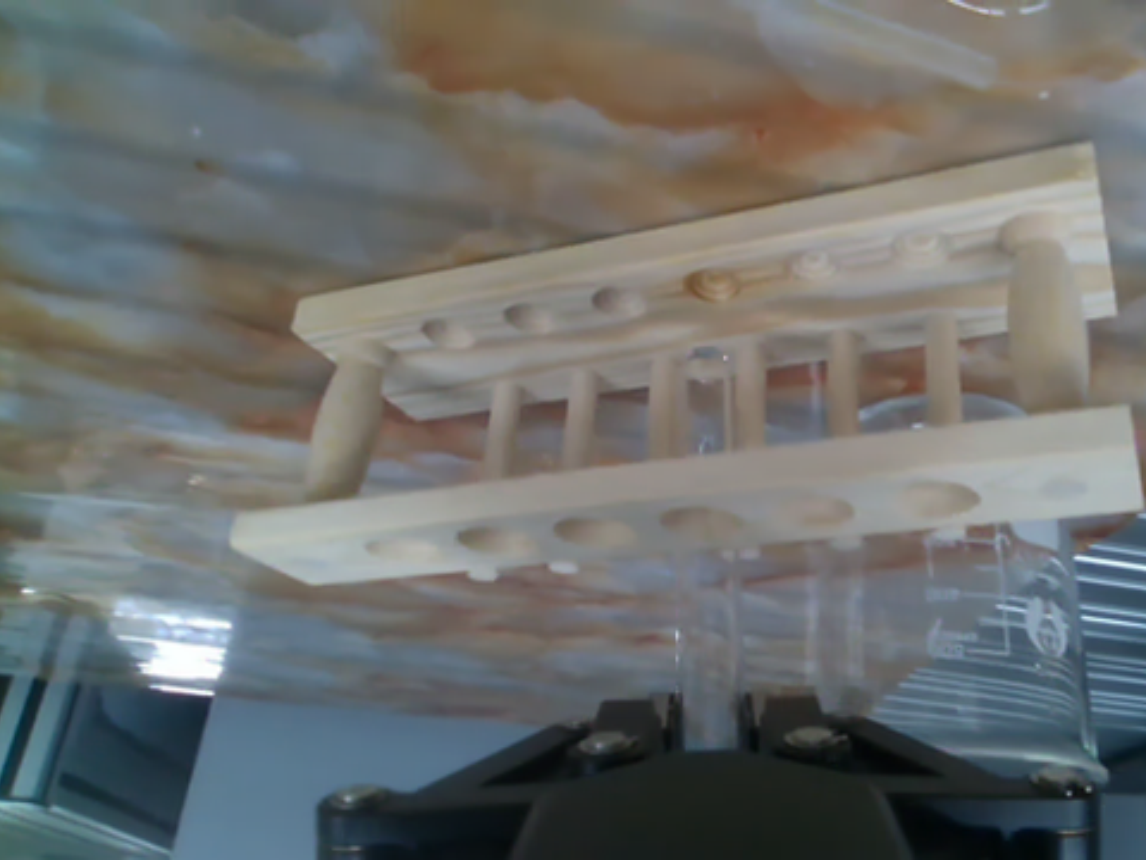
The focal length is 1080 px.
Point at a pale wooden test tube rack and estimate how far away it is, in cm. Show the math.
Location: (927, 261)
Edges: (314, 441), (1085, 331)
Size in the image = sqrt((1085 - 314)**2 + (441 - 331)**2) = 779 px
Physical size ~ 21.7 cm
Depth = focal length * physical size / size in the image = 1080 * 21.7 / 779 = 30.1 cm
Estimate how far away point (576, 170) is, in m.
0.277
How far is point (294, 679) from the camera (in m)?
0.797
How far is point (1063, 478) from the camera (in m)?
0.232
